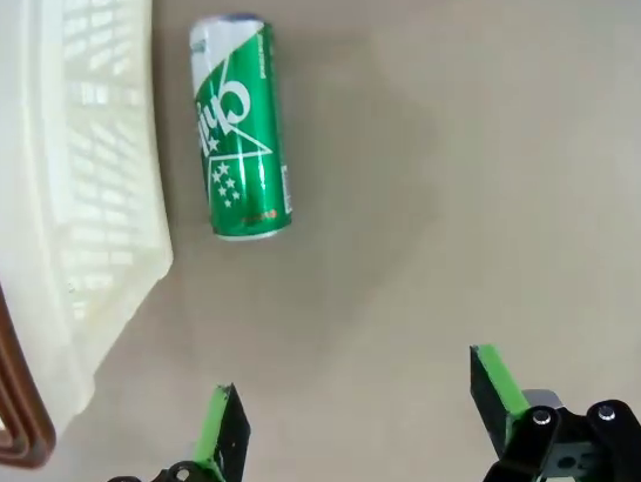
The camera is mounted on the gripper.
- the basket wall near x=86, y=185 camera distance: 18.1 cm.
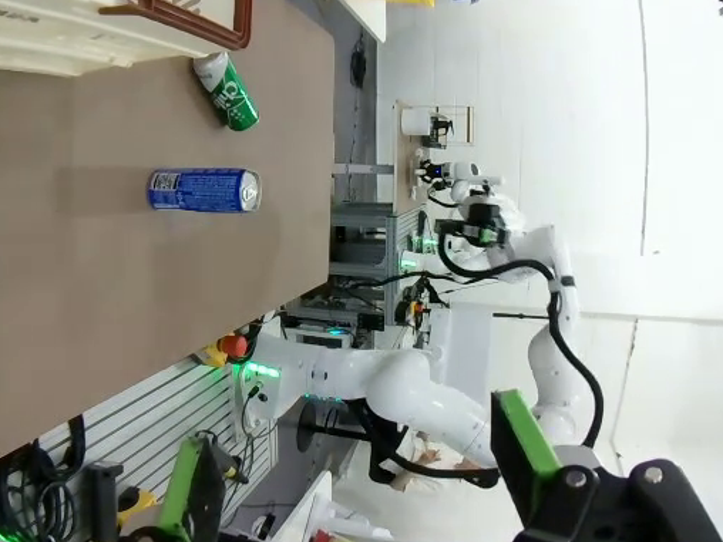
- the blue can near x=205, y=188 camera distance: 55.8 cm.
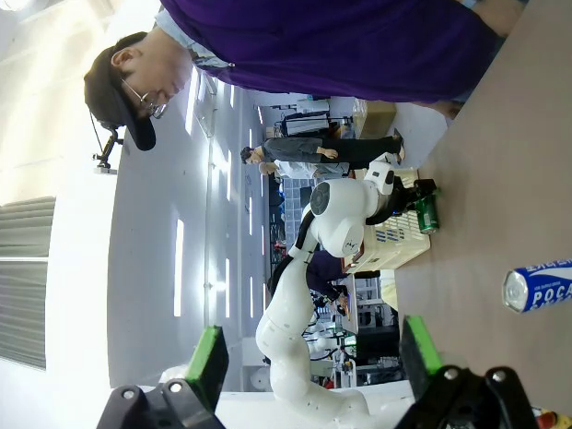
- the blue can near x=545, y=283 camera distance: 28.4 cm.
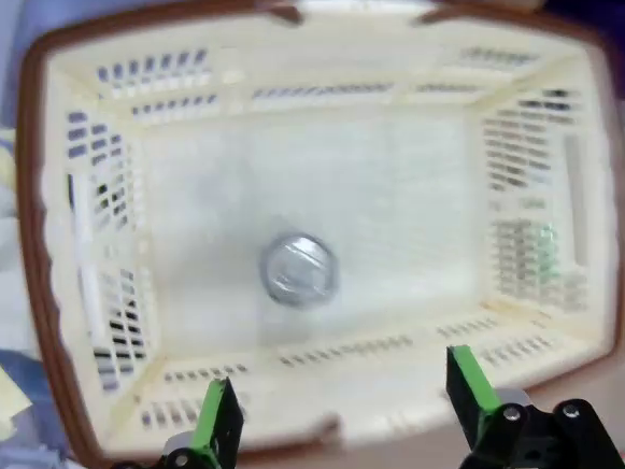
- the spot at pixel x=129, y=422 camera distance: 22.8 cm.
